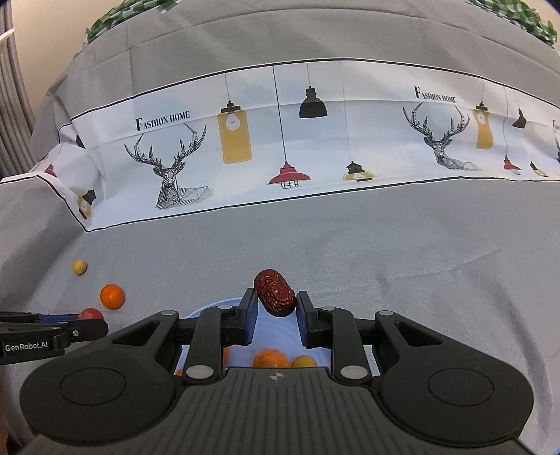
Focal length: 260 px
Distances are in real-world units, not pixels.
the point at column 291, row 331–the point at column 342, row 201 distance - 25.1 centimeters
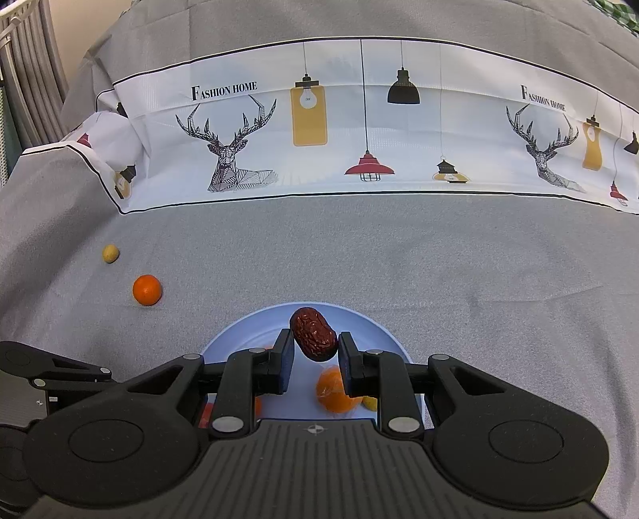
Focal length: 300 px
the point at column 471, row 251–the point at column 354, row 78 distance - 34.0 centimeters
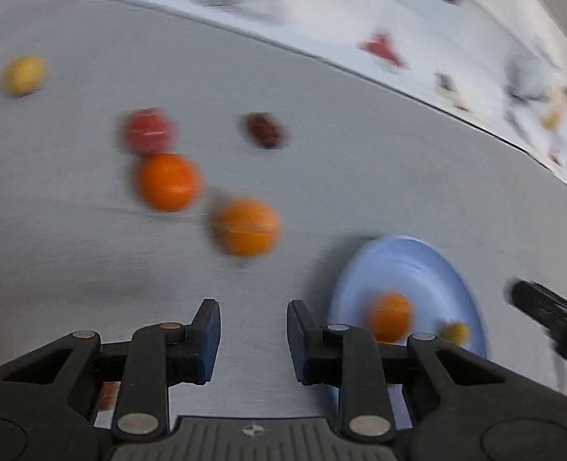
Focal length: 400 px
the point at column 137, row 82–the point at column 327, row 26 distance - 27.0 centimeters
